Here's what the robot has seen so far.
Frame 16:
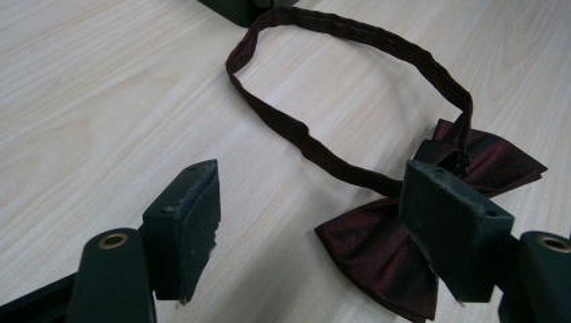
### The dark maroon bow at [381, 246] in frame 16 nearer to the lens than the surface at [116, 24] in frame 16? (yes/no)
yes

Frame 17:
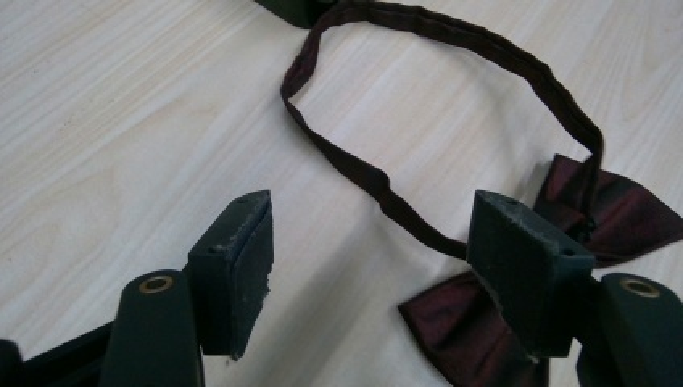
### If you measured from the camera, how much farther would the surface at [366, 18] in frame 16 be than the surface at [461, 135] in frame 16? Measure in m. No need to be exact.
0.08 m

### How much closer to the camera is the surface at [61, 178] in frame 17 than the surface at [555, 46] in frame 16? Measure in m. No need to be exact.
0.09 m

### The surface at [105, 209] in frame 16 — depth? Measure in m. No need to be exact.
0.14 m

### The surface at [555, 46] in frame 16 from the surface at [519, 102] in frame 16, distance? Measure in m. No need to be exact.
0.09 m

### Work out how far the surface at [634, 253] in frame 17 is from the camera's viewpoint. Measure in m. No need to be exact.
0.14 m

